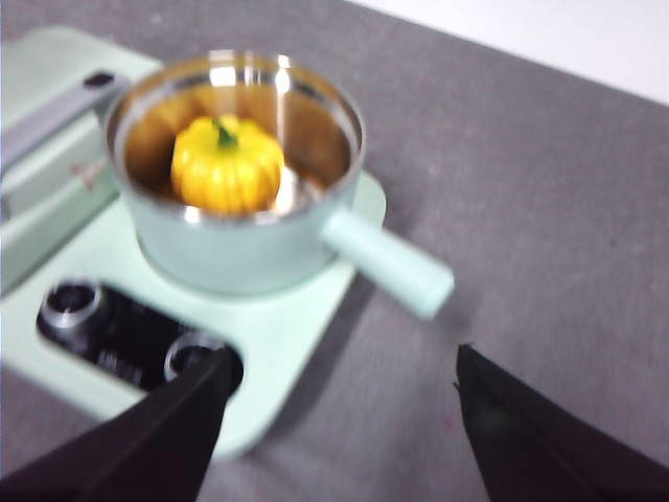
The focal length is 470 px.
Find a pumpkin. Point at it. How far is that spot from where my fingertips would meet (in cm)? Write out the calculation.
Where the fingertips would meet: at (346, 362), depth ≈ 12.3 cm
Pumpkin: at (227, 163), depth ≈ 32.3 cm
Ahead = object depth - fingertip depth = 32.3 - 12.3 = 20.0 cm
Right of the fingertips ≈ -8.0 cm
Down from the fingertips ≈ -8.8 cm
Distance = √(ahead² + right² + down²) = √(20.0² + (-8.0)² + (-8.8)²) = 23.3 cm
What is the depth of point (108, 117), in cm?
28.1
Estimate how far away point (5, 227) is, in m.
0.29
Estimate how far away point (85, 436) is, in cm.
8.0
